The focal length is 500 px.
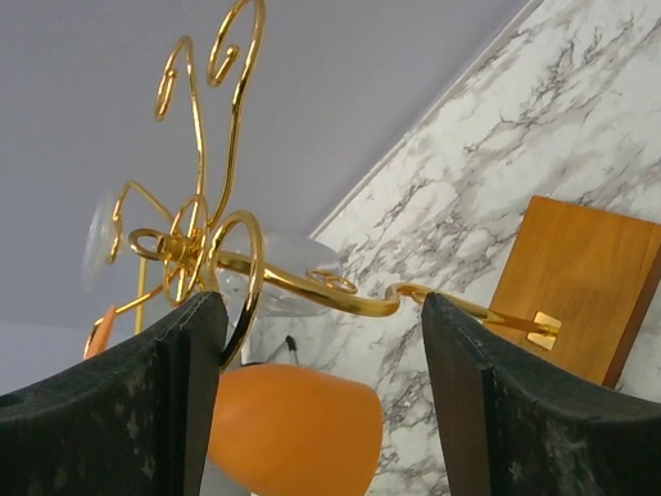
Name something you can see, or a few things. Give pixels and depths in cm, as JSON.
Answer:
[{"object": "orange bowl", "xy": [294, 437], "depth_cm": 27.4}, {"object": "rack", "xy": [204, 238], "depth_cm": 24.9}]

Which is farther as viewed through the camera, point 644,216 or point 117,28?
point 117,28

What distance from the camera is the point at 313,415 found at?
0.924 ft

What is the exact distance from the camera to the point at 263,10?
494 mm

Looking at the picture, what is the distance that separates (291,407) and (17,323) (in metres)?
0.776

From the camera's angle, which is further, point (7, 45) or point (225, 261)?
point (7, 45)

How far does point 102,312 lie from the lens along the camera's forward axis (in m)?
0.884

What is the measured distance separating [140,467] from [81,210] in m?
0.664

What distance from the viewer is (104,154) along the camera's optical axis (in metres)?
0.605

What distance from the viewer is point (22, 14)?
45.8 centimetres

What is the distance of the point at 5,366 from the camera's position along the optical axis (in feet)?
2.675

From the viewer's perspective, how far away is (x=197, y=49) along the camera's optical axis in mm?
518

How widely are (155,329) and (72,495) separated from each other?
0.163 ft

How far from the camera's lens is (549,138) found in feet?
1.540

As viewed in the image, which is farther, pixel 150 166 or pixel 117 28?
pixel 150 166

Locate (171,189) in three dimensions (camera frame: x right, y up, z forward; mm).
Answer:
(-212, 78, 675)

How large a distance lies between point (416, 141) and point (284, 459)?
0.460m

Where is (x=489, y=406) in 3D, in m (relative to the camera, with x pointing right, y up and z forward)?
(0.026, -0.025, 0.080)
